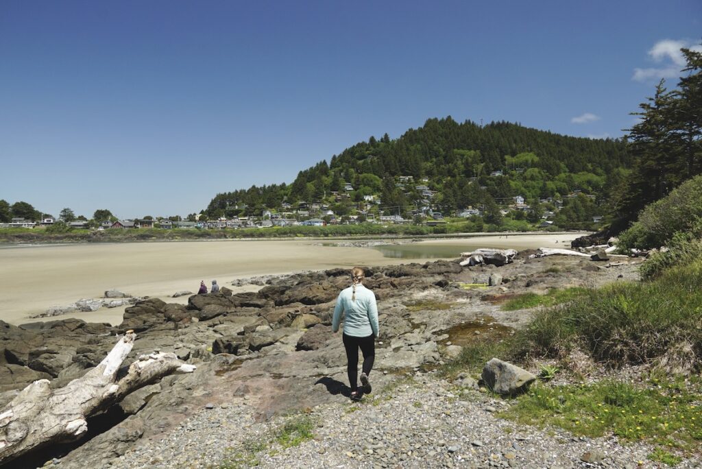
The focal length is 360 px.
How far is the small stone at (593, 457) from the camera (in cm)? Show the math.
Endpoints: (580, 458), (604, 456)
Actual size ~ 27.3 cm
Size in pixels = sqrt((604 - 580)**2 + (458 - 456)**2) = 24 px
Depth = focal length * actual size / size in pixels = 360 * 27.3 / 24 = 409.5 cm
